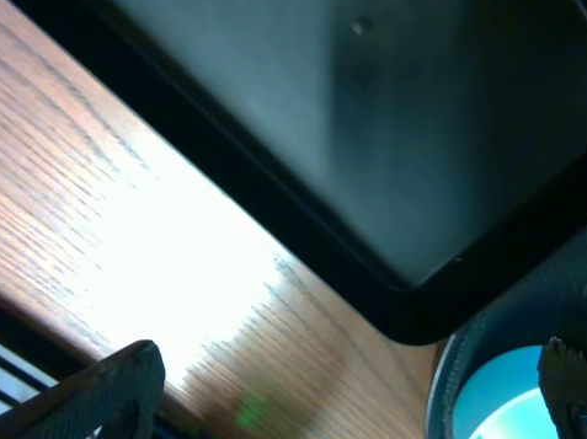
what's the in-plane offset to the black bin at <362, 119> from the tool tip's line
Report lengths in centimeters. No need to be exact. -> 1 cm to the right and 3 cm up
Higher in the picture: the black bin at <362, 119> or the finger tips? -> The black bin at <362, 119>
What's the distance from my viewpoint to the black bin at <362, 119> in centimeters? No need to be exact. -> Approximately 20 cm
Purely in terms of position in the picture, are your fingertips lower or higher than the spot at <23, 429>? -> Higher
